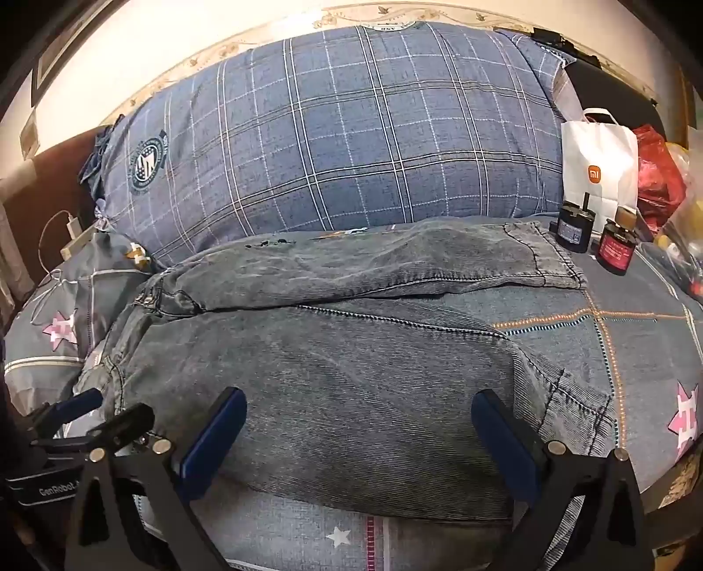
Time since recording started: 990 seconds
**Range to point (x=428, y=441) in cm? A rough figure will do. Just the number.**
16

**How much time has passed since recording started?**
990 seconds

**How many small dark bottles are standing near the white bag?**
There are two small dark bottles near the white bag.

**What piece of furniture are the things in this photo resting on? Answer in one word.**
Bed

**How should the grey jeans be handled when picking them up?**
Grip a thick fold or seam of the fabric firmly and lift slowly so the jeans don't drag on other things.

